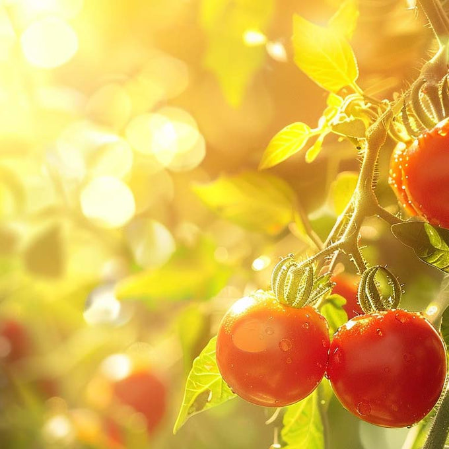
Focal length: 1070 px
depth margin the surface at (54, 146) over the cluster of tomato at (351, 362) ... 29.5 centimetres
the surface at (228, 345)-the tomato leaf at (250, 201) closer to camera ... the surface at (228, 345)
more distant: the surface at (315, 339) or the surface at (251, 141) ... the surface at (251, 141)
